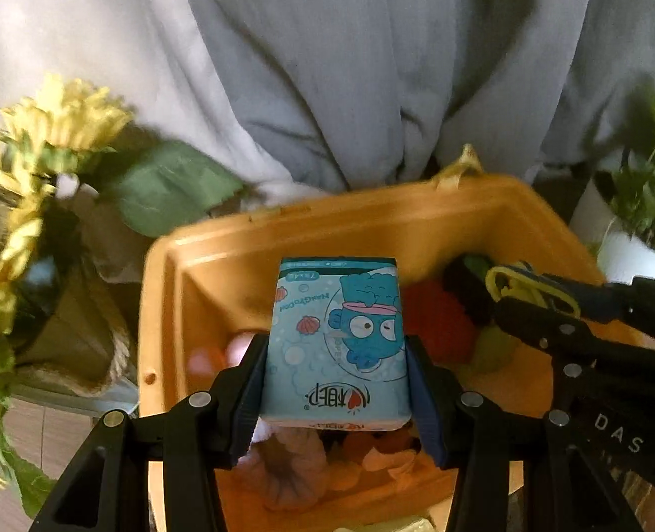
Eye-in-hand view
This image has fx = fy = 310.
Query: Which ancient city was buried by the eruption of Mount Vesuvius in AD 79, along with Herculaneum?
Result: Pompeii was buried along with Herculaneum when Mount Vesuvius erupted in AD 79.
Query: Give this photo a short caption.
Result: Gripper holding a small pack above a bin
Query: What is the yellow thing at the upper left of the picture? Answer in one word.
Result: Flower
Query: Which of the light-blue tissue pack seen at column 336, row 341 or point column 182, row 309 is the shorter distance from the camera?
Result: light-blue tissue pack seen at column 336, row 341
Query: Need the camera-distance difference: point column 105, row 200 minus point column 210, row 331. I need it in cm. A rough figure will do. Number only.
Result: -5
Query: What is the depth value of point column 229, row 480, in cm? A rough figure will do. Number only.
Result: 13
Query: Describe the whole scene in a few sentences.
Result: A black two-fingered gripper holds a light-blue pack with a cartoon character on it over an orange plastic bin of assorted soft-looking items. Yellow flowers with green leaves are on the left, and a potted plant is partly visible on the right. A grey curtain or cloth hangs behind the bin.
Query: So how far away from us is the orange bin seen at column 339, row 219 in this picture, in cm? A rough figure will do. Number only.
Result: 20
